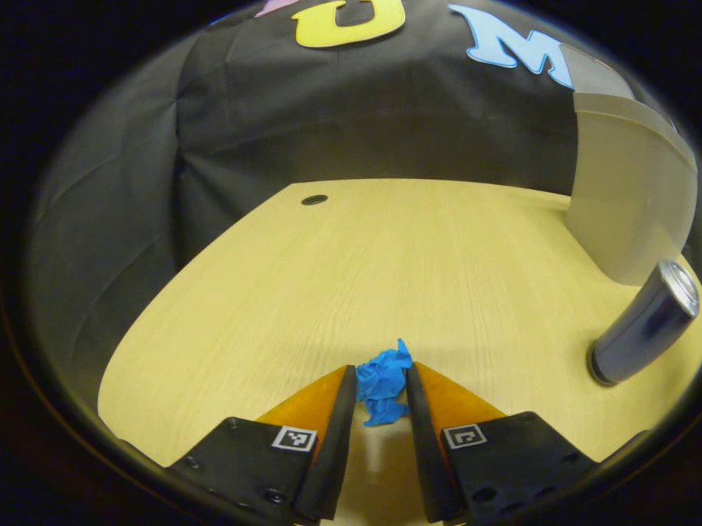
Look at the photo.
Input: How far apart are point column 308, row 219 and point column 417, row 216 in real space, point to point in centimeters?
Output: I'd say 18.3cm.
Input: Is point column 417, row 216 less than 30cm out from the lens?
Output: Nope
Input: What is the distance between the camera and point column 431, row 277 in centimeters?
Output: 23.8cm.
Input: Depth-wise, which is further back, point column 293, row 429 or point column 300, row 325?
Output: point column 300, row 325
